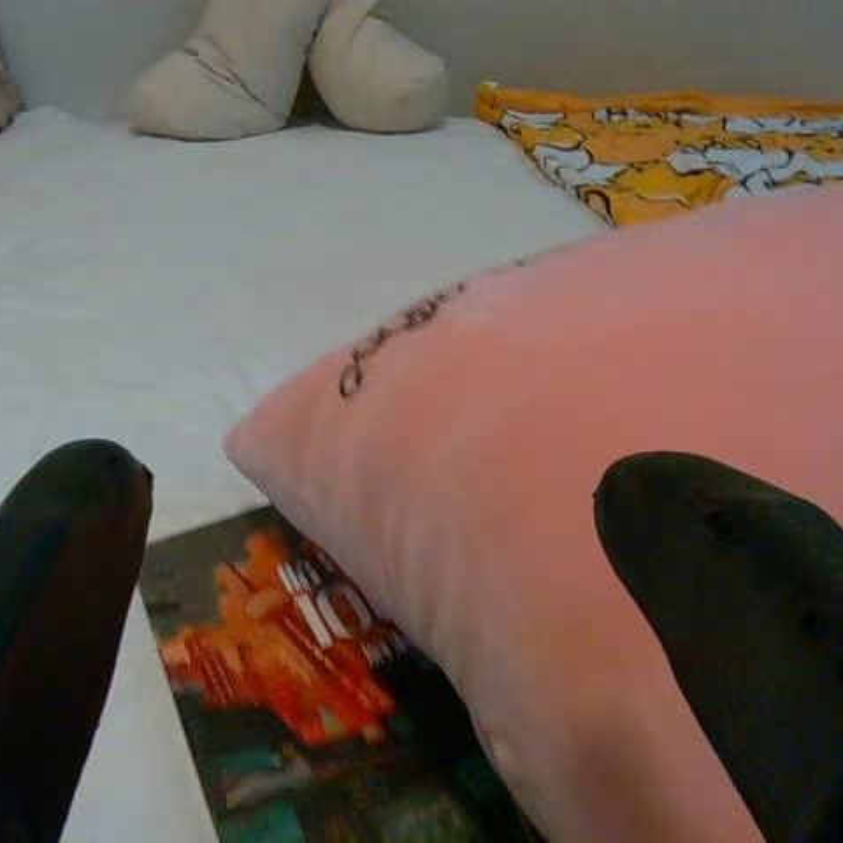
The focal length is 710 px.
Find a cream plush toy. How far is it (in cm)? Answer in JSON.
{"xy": [229, 86], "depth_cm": 98.0}
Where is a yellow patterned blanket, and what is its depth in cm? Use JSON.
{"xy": [654, 157], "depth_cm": 86.6}
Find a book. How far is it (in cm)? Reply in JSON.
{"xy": [331, 736], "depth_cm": 23.4}
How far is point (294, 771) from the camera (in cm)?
22.6
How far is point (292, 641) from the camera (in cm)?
26.4
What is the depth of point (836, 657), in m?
0.062
